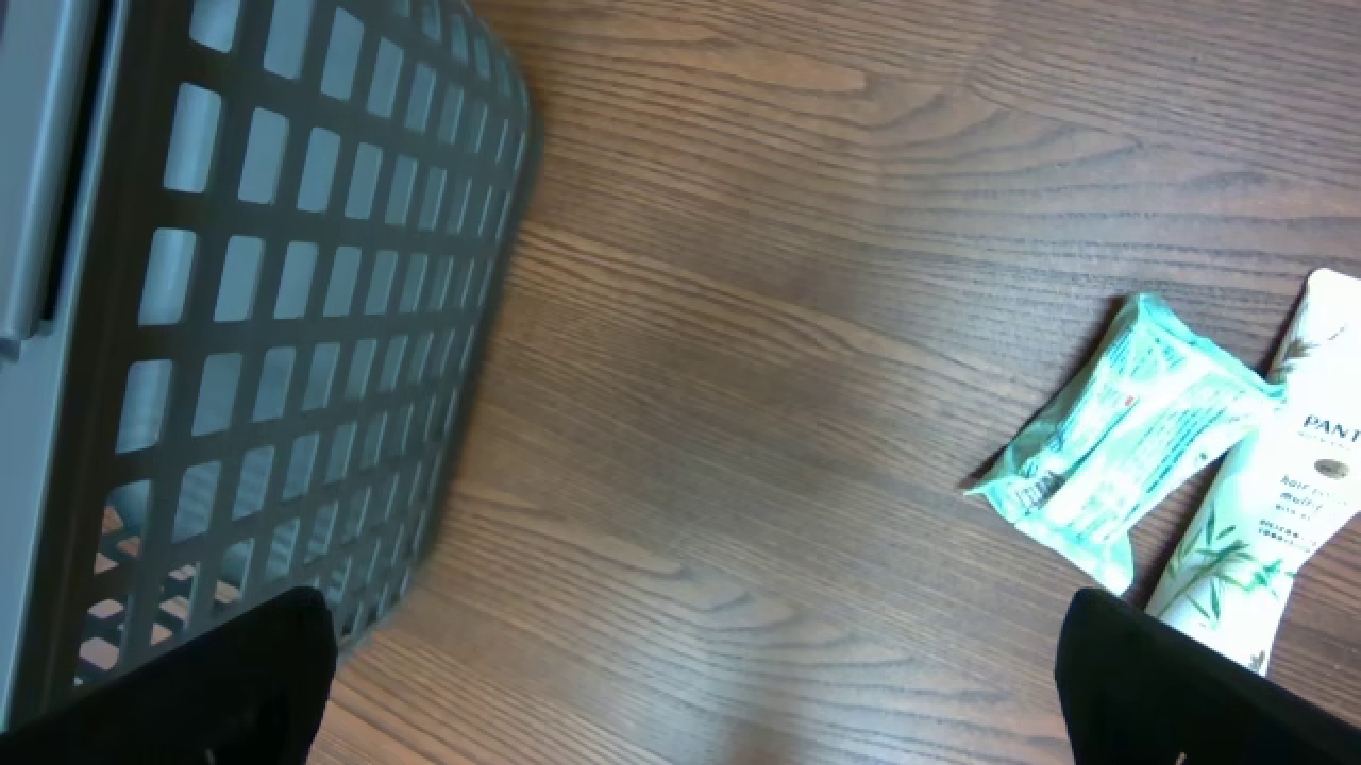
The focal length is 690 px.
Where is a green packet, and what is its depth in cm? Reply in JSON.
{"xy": [1164, 400], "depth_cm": 31.0}
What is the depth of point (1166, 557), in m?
0.34
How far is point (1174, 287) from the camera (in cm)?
32.8
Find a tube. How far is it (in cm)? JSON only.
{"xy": [1283, 500], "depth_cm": 31.2}
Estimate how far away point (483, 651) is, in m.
0.44
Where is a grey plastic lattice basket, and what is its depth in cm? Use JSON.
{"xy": [294, 137], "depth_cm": 20.1}
